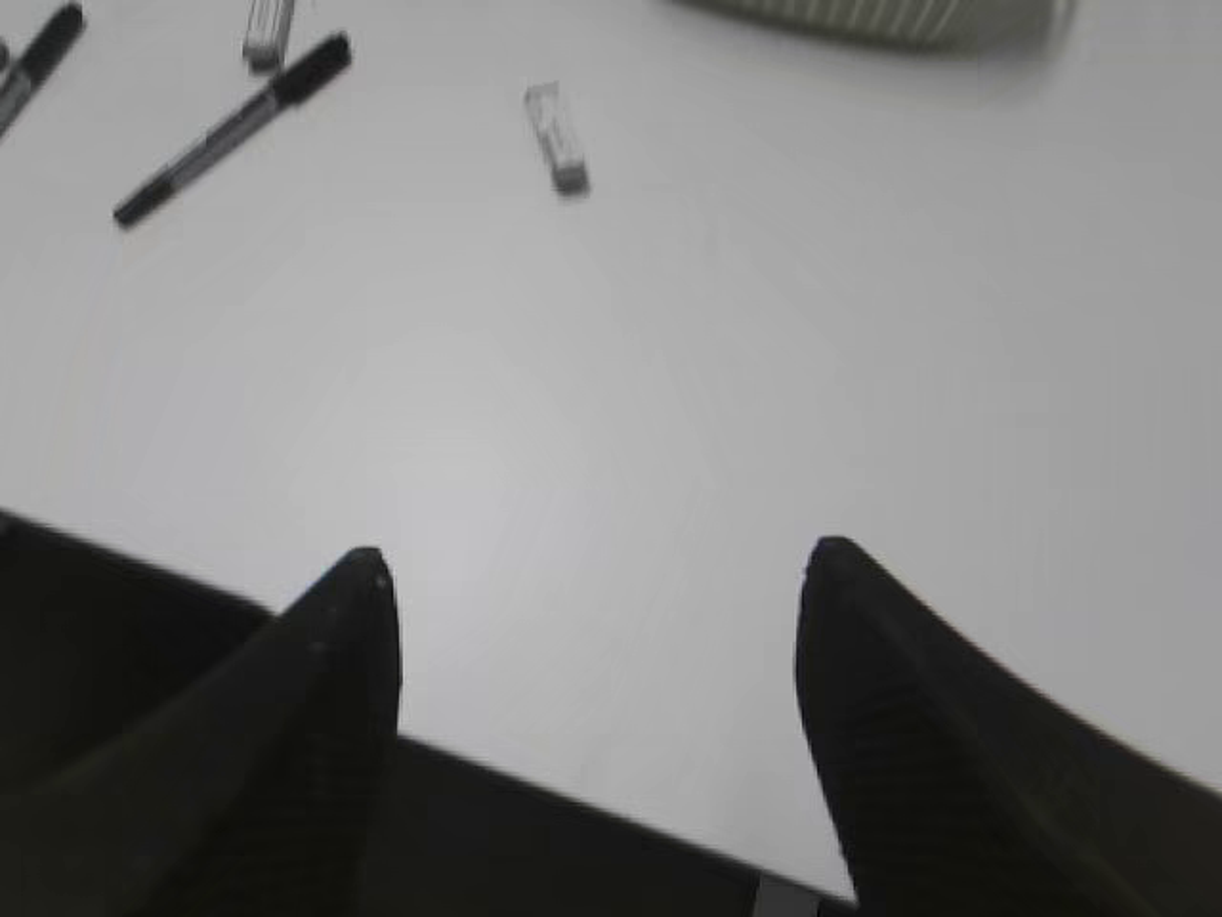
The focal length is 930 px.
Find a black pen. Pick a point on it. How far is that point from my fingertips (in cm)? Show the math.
Where the fingertips would meet: pixel (605, 620), depth ≈ 12.1 cm
Black pen: pixel (329, 58), depth ≈ 44.8 cm
Forward = object depth − fingertip depth = 44.8 − 12.1 = 32.7 cm
Right of the fingertips ≈ -13.4 cm
Down from the fingertips ≈ -19.9 cm
Distance = √(forward² + right² + down²) = √(32.7² + (-13.4)² + (-19.9)²) = 40.6 cm
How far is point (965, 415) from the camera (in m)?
0.381
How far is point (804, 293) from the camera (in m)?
0.407
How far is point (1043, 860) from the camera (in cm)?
6.1
